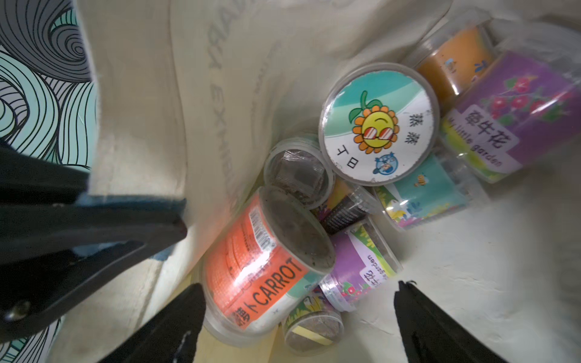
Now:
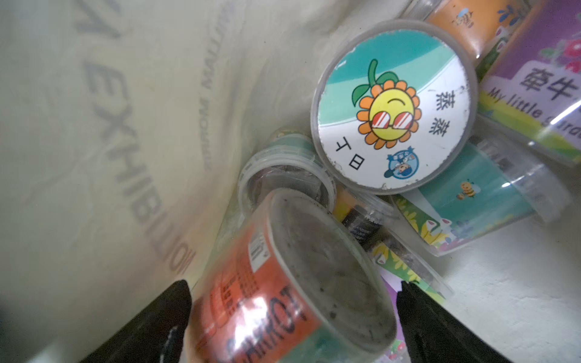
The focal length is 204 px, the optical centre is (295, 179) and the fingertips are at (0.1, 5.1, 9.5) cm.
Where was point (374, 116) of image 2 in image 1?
[365, 130]
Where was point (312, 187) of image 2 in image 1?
[316, 172]
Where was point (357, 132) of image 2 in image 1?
[353, 141]
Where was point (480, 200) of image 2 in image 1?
[428, 189]
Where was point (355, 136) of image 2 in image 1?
[351, 144]
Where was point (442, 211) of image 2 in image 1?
[404, 196]
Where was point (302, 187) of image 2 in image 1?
[309, 171]
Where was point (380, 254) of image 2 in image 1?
[355, 227]
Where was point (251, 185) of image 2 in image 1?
[274, 164]
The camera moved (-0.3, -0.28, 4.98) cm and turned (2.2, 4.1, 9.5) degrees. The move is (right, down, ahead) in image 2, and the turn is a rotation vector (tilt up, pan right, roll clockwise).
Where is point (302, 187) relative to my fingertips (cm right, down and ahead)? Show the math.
Match in image 1: (309, 171)
Lens distortion: small
Corrected for the turn = (309, 171) rotated by (-2.2, -4.1, -9.5) degrees = (294, 178)
Parallax in y = 178 - 187 = -9 px, too small to triangulate
Depth by eye ≈ 14.0 cm
Right of the camera = (x - centre x) × depth / focal length = (302 - 295) × 14.0 / 204 = 0.5 cm
Down from the camera = (y - centre y) × depth / focal length = (187 - 179) × 14.0 / 204 = 0.5 cm
Offset = (right, down, depth) - fingertips = (0.5, 0.5, 14.0) - (0.1, 5.1, 9.5) = (0.4, -4.6, 4.5) cm
If I closed now, would that point be between the fingertips? no
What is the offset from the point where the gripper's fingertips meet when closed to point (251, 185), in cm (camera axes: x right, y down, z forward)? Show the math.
Match in image 1: (274, 164)
Lens distortion: small
Corrected for the turn = (274, 164) rotated by (-2.2, -4.1, -9.5) degrees = (258, 177)
Parallax in y = 177 - 185 = -8 px, too small to triangulate
Depth by eye ≈ 14.2 cm
Right of the camera = (x - centre x) × depth / focal length = (251 - 295) × 14.2 / 204 = -3.1 cm
Down from the camera = (y - centre y) × depth / focal length = (185 - 179) × 14.2 / 204 = 0.4 cm
Offset = (right, down, depth) - fingertips = (-3.1, 0.4, 14.2) - (0.1, 5.1, 9.5) = (-3.2, -4.7, 4.7) cm
If I closed now, would that point be between the fingertips? no
